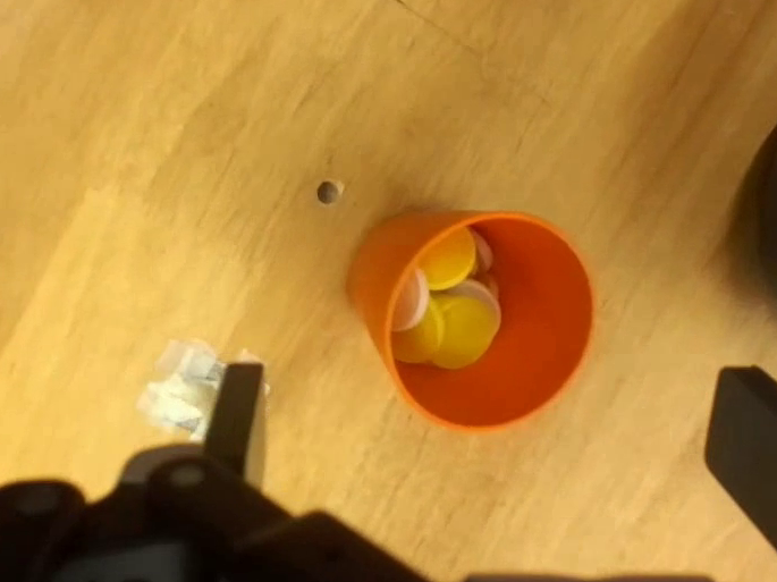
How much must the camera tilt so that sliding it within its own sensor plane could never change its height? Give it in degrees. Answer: 22
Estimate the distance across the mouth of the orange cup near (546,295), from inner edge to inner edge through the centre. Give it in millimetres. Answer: 72
